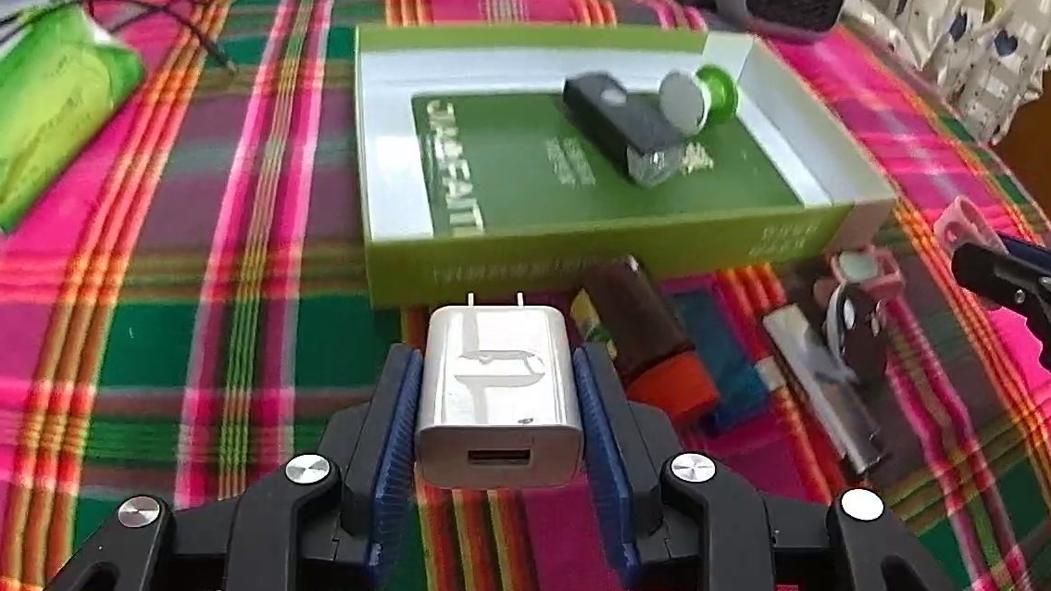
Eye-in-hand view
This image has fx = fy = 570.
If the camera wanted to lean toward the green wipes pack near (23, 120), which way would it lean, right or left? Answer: left
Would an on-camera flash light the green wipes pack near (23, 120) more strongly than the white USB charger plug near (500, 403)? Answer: no
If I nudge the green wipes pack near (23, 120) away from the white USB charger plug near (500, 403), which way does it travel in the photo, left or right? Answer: left
